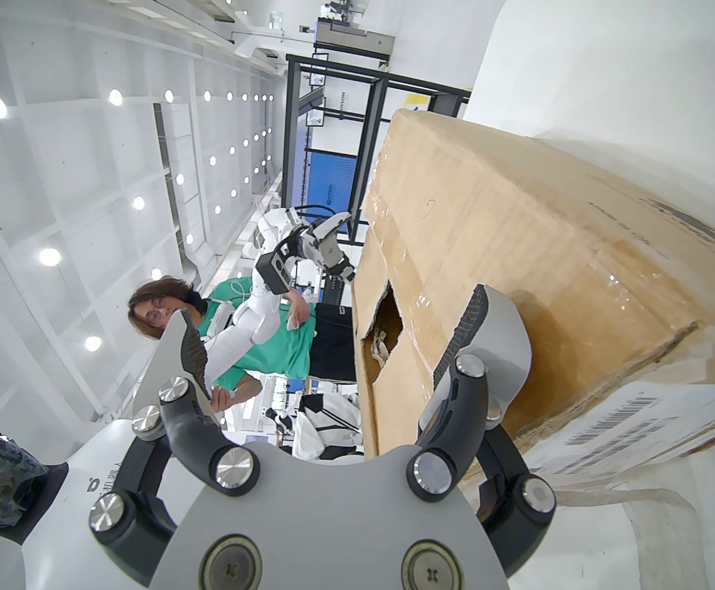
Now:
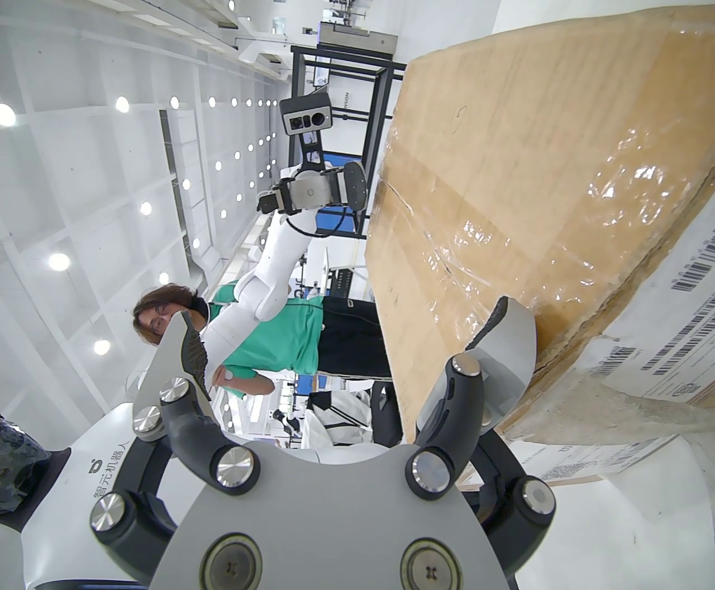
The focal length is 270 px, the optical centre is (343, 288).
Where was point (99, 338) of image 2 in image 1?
[90, 335]
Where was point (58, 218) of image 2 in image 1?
[49, 213]
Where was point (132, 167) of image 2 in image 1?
[124, 161]
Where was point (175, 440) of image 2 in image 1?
on the gripper
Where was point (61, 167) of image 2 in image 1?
[53, 161]
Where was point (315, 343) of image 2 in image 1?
[307, 349]
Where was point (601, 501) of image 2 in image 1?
[558, 535]
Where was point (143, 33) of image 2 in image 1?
[138, 25]
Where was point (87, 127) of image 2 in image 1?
[79, 121]
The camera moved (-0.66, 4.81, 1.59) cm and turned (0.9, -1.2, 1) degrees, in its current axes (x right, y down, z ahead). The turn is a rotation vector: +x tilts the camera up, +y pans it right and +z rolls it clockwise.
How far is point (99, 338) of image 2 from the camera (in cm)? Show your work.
In image 1: (90, 335)
Lens distortion: small
With the camera's turn undone = (90, 335) rotated by (-0.9, 1.2, -1) degrees = (101, 343)
Parallax in y = 343 - 338 = 5 px, too small to triangulate
Depth by eye ~ 332.9 cm
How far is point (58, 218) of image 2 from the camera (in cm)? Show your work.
In image 1: (49, 213)
Lens distortion: too large to triangulate
Depth by eye ~ 271.7 cm
